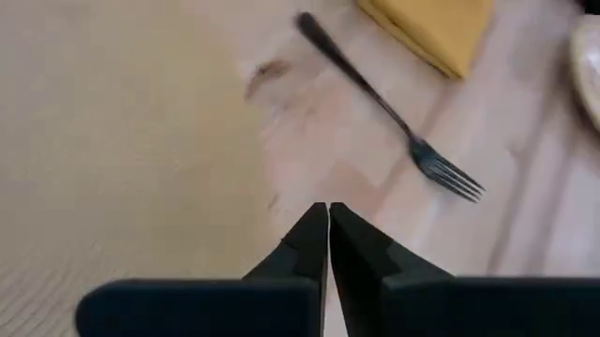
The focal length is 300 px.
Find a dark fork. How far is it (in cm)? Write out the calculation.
Pixel: (436, 168)
Edge pixels: (296, 22), (474, 201)
Size in the image = √((474 - 296)² + (201 - 22)²) = 252 px
Actual size ≈ 21.4 cm
Depth = focal length · actual size / size in the image = 300 · 21.4 / 252 = 25.5 cm
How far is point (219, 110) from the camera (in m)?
0.198
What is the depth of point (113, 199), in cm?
16.3
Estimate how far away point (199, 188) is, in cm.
18.1
